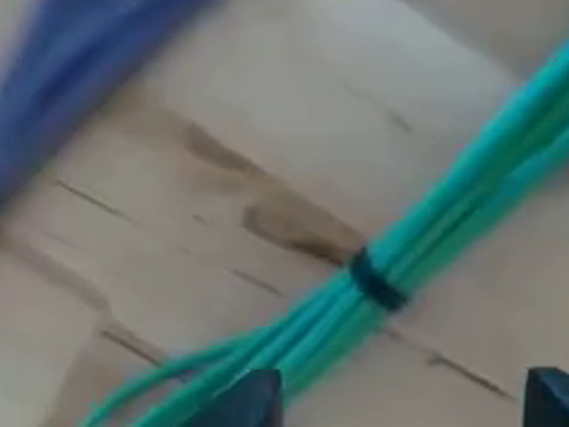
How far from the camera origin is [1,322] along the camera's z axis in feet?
0.618

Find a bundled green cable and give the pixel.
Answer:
(385, 274)

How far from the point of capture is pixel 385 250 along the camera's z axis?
15.8cm

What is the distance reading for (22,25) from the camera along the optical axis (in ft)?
0.578

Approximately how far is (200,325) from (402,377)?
47 millimetres

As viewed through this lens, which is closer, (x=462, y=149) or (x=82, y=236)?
(x=462, y=149)

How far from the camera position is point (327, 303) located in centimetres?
16.4

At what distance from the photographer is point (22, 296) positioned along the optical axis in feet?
0.611

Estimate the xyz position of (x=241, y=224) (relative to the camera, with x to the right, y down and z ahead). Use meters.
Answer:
(-0.009, 0.003, 0.172)

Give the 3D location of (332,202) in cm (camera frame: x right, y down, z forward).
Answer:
(1.1, -0.2, 16.7)

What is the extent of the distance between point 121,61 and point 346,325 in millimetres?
74

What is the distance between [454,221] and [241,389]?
0.245ft

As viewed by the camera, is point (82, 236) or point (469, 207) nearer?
point (469, 207)

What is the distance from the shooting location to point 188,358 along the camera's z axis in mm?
178

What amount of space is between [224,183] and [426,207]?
0.045 m

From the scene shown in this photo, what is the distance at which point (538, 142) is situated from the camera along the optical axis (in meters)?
0.151

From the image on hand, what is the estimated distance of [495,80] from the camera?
0.512 feet
